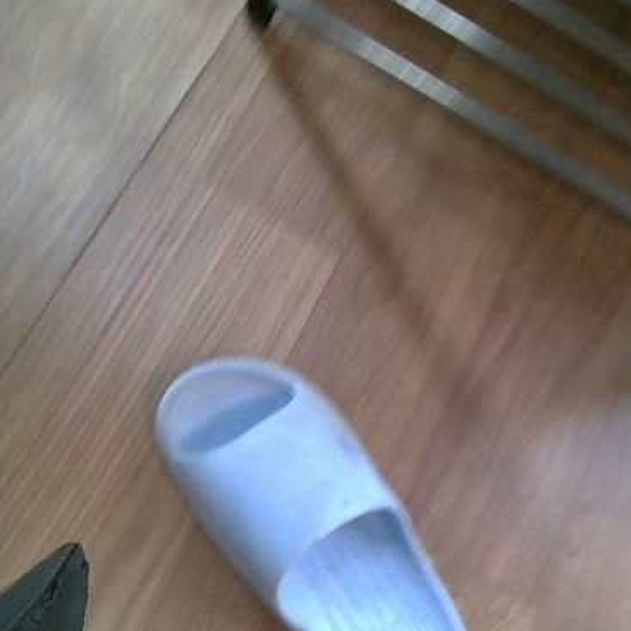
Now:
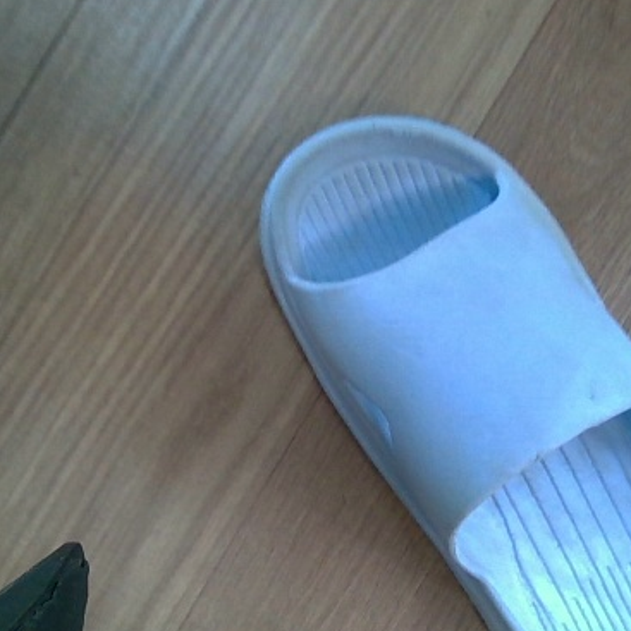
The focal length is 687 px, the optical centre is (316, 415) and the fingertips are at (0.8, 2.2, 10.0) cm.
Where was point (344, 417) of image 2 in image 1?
[212, 539]
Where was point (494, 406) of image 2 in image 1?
[290, 515]
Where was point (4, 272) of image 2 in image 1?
out of view
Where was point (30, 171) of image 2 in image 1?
[14, 401]
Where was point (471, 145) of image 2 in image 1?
[278, 371]
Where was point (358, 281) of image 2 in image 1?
[211, 453]
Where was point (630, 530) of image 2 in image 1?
[405, 596]
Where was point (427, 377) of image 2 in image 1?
[251, 504]
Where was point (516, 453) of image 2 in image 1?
[302, 540]
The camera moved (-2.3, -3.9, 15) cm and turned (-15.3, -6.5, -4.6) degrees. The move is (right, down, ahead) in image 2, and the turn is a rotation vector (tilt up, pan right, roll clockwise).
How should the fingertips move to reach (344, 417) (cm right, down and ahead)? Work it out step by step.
In image 1: (212, 539)
Lens distortion: small
Without the rotation = (212, 539) rotated by (15.3, 6.5, 4.6) degrees = (290, 348)
Shift in y = 348 − 417 = -69 px
Pixels from centre = 348 − 415 = -67 px
Depth = (focal length × move down − pixels from centre × move ahead) / shift = (687 × (-3.9) − (-67) × 15) / (-69) = (-2679.3 − (-1005)) / (-69) = -1674.3 / (-69) = 24.3 cm
Right of the camera = (x − centre x) × depth / focal length = (344 − 316) × 24.3 / 687 = 1.0 cm
Down from the camera = (y − centre y) × depth / focal length = (417 − 415) × 24.3 / 687 = 0.1 cm
Offset = (right, down, depth) − fingertips = (1.0, 0.1, 24.3) − (0.8, 2.2, 10.0) = (0.2, -2.1, 14.3) cm
Between the fingers? no
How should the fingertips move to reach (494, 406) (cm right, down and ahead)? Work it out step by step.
In image 1: (290, 515)
Lens distortion: small
Without the rotation = (290, 515) rotated by (15.3, 6.5, 4.6) degrees = (368, 331)
Shift in x = 368 − 494 = -126 px
Pixels from centre = 368 − 316 = 52 px
Depth = (focal length × move right − pixels from centre × move ahead) / shift = (687 × (-2.3) − 52 × 15) / (-126) = (-1580.1 − 780) / (-126) = -2360.1 / (-126) = 18.7 cm
Right of the camera = (x − centre x) × depth / focal length = (494 − 316) × 18.7 / 687 = 4.8 cm
Down from the camera = (y − centre y) × depth / focal length = (406 − 415) × 18.7 / 687 = -0.2 cm
Offset = (right, down, depth) − fingertips = (4.8, -0.2, 18.7) − (0.8, 2.2, 10.0) = (4.0, -2.4, 8.7) cm
Between the fingers? no
